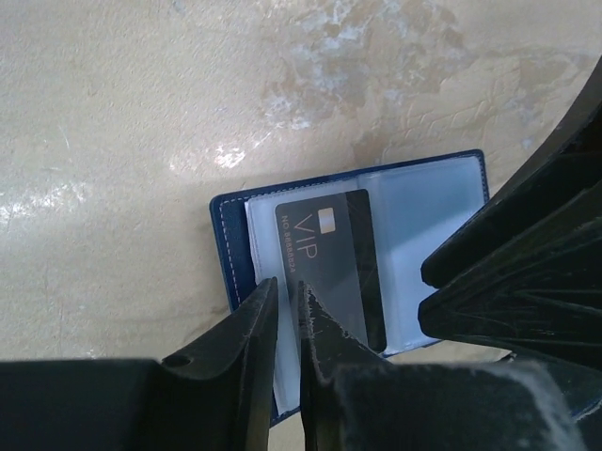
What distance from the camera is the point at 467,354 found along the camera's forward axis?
0.725 ft

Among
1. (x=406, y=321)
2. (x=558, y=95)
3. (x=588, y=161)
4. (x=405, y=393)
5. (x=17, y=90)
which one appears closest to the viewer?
(x=405, y=393)

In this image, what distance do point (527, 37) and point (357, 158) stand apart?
136 mm

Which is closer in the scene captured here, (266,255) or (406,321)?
(266,255)

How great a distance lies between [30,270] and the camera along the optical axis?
0.479 ft

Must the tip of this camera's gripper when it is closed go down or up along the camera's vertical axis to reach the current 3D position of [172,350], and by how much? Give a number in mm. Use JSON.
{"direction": "down", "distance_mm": 31}

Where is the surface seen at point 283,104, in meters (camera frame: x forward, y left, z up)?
(0.174, 0.011, 0.059)

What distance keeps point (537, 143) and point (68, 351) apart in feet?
0.906

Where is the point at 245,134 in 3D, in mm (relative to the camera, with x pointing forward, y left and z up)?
(169, 28, 43)

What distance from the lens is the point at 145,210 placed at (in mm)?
158

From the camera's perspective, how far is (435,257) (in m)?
0.147

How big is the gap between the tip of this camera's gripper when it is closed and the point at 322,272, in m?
0.024

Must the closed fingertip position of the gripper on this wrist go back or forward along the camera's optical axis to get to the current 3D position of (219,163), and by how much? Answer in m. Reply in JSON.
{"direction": "forward", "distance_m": 0.018}

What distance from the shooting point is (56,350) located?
0.151m

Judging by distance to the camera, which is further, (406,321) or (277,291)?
(406,321)

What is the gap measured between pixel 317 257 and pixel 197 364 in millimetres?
98

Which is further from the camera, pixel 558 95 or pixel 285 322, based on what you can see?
pixel 558 95

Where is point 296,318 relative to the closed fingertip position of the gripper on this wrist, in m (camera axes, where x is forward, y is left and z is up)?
(0.011, -0.004, -0.014)

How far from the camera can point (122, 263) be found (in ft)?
0.514

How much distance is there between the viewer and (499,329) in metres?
0.119

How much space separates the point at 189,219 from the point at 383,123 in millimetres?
109

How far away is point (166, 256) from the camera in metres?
0.162

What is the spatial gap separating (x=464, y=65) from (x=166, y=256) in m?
0.189

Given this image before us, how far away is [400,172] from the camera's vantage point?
0.602ft

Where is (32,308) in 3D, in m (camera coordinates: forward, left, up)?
(0.147, 0.111, -0.032)

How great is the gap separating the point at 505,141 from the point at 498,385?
8.77 inches

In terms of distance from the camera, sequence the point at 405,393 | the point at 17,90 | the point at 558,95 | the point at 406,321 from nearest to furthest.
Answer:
the point at 405,393
the point at 17,90
the point at 406,321
the point at 558,95
